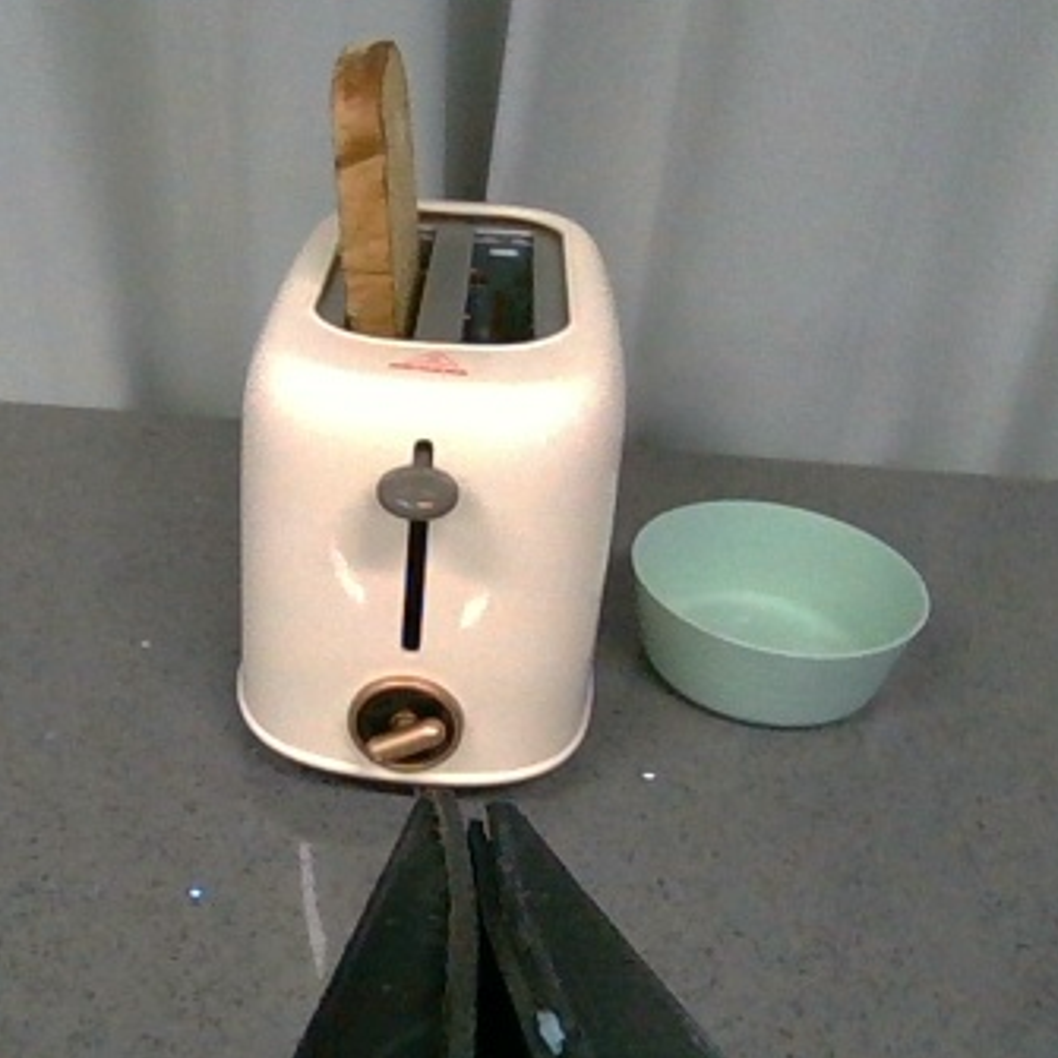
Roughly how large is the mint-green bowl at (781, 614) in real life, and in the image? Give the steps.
Actual size ≈ 11.4 cm
Edges: (639, 614), (926, 614)
Size in pixels = 926 - 639 = 287 px
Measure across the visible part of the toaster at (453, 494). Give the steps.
Actual size ≈ 12.1 cm
Edges: (240, 485), (612, 502)
Size in pixels = √((612 - 240)² + (502 - 485)²) = 372 px
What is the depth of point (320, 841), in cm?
44.3
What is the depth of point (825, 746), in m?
0.497
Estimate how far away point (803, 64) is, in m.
0.608
